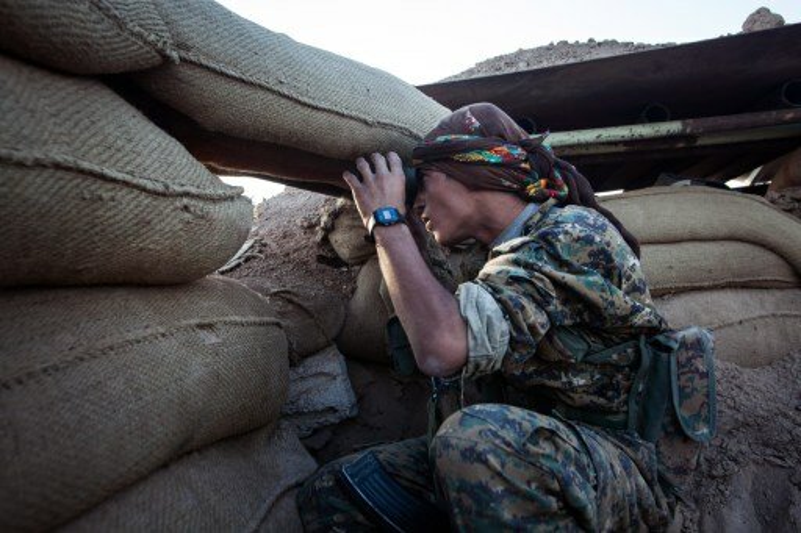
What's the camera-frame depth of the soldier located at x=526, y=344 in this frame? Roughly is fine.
115 cm
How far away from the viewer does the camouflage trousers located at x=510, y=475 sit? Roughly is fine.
107 cm
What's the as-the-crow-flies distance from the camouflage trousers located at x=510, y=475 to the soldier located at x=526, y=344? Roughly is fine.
23 cm
